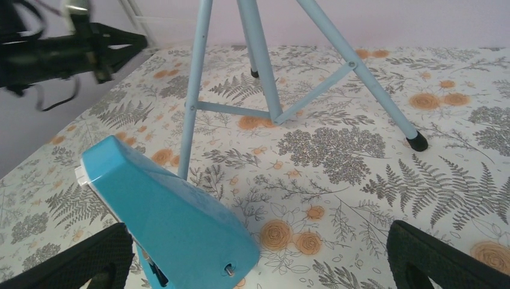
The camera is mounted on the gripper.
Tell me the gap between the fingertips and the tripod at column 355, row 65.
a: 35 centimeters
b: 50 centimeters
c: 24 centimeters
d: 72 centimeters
c

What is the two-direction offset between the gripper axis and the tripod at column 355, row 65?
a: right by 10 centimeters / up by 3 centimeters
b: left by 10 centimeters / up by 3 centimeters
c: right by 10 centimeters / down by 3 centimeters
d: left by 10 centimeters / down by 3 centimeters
a

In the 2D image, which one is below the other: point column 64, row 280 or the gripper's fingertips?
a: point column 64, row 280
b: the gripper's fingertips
a

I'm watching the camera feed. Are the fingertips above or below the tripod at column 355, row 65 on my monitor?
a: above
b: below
b

